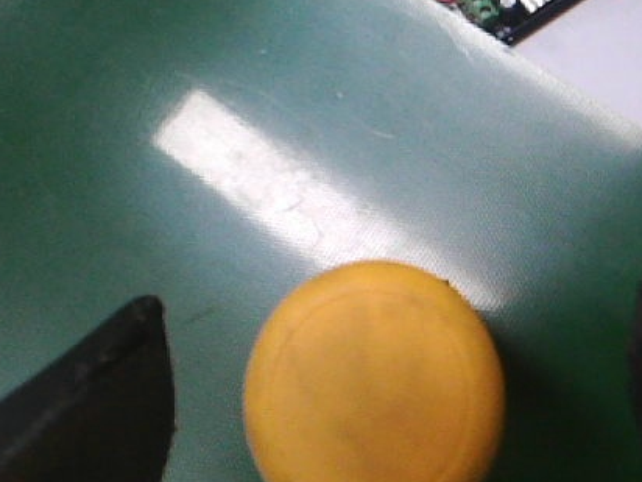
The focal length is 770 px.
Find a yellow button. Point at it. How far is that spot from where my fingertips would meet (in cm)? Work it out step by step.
Where the fingertips would meet: pixel (414, 350), depth ≈ 11.7 cm
Yellow button: pixel (373, 387), depth ≈ 12.1 cm
Ahead = object depth - fingertip depth = 12.1 - 11.7 = 0.4 cm
Right of the fingertips ≈ -0.6 cm
Down from the fingertips ≈ 0.7 cm
Total distance = √(ahead² + right² + down²) = √(0.4² + (-0.6)² + 0.7²) = 1.0 cm
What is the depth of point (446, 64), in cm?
19.7
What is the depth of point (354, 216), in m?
0.190
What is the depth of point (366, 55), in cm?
20.0
